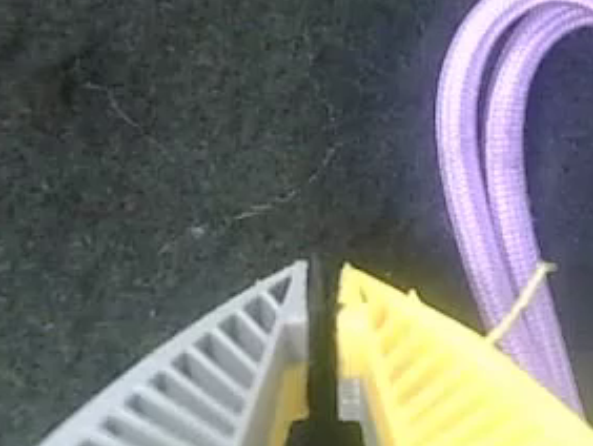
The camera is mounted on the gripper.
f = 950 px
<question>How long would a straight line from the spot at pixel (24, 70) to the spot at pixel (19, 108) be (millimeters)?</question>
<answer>5 millimeters</answer>
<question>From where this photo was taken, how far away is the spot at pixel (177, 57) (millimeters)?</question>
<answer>139 millimeters</answer>
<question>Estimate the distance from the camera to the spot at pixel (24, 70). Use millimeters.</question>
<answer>142 millimeters</answer>
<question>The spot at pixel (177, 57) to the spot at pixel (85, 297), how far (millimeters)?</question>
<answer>36 millimeters</answer>
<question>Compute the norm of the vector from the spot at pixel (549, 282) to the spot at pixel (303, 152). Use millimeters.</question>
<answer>40 millimeters</answer>
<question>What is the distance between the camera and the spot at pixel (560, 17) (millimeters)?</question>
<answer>131 millimeters</answer>
